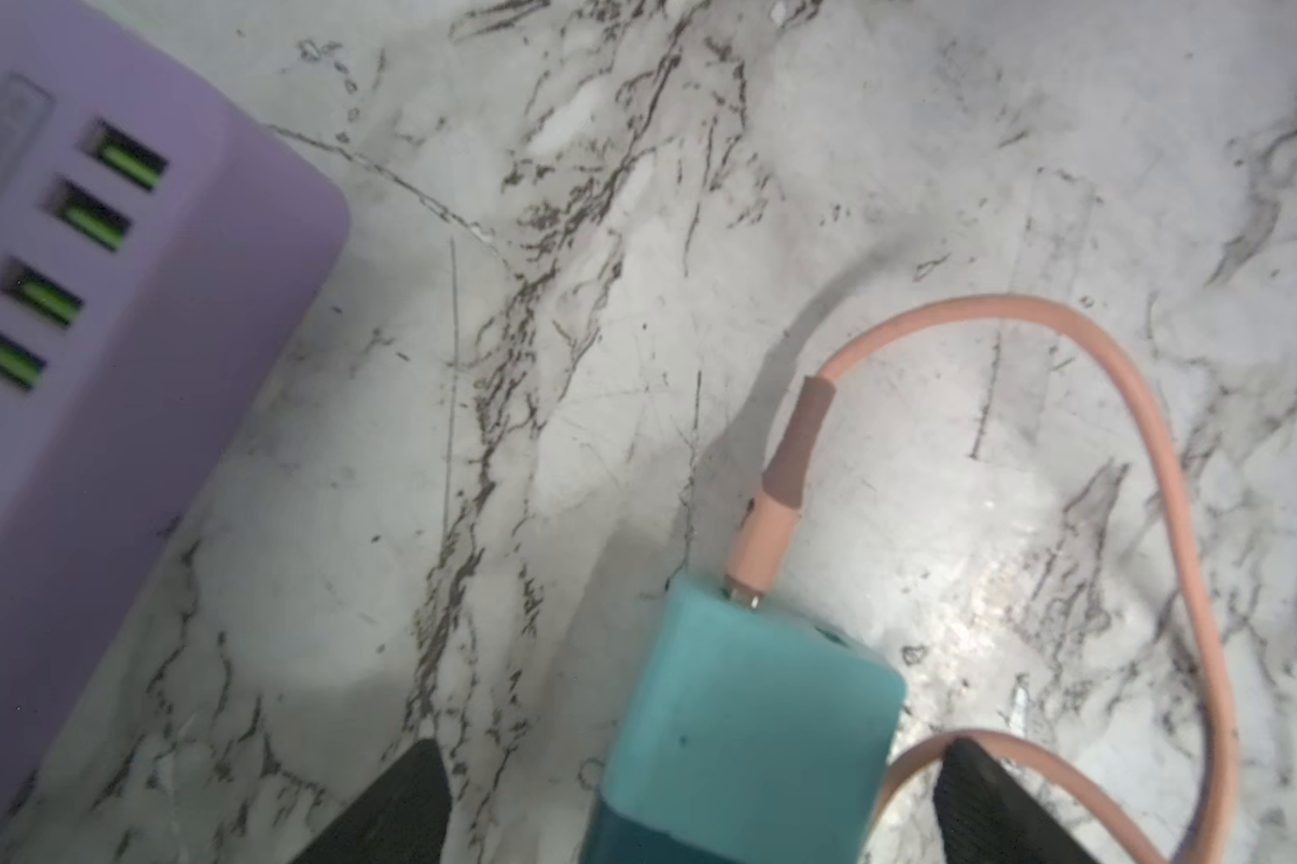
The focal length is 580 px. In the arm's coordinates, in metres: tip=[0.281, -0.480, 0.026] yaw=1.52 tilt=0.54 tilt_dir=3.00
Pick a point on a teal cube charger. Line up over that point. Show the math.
Teal cube charger: at (740, 764)
Where the gripper would land: (682, 767)
Error right in the image ~ 0.008 m
Error up in the image ~ 0.005 m
Image right, in the arm's axes = (cos(yaw), sin(yaw)) = (cos(1.52), sin(1.52)) = (0.051, 0.999)
Image up, in the arm's axes = (-sin(yaw), cos(yaw)) = (-0.999, 0.051)
Move = error right * image right + error up * image up = 0.008 * (0.051, 0.999) + 0.005 * (-0.999, 0.051) = (-0.005, 0.008) m
Goal = tip + move = (0.281, -0.480) + (-0.005, 0.008) = (0.276, -0.472) m
Length of the move = sqrt((-0.005)**2 + 0.008**2) = 0.009 m
Lined up before moving (within 0.02 m)? 0.009 < 0.02, so yes
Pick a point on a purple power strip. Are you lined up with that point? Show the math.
Purple power strip: at (53, 359)
Where the gripper would land: (682, 767)
Error right in the image ~ -0.085 m
Error up in the image ~ 0.060 m
Image right, in the arm's axes = (cos(yaw), sin(yaw)) = (cos(1.52), sin(1.52)) = (0.051, 0.999)
Image up, in the arm's axes = (-sin(yaw), cos(yaw)) = (-0.999, 0.051)
Move = error right * image right + error up * image up = -0.085 * (0.051, 0.999) + 0.060 * (-0.999, 0.051) = (-0.064, -0.082) m
Goal = tip + move = (0.281, -0.480) + (-0.064, -0.082) = (0.217, -0.562) m
Length of the move = sqrt((-0.064)**2 + (-0.082)**2) = 0.104 m
Lined up (within 0.02 m)? 0.104 >= 0.02, so no
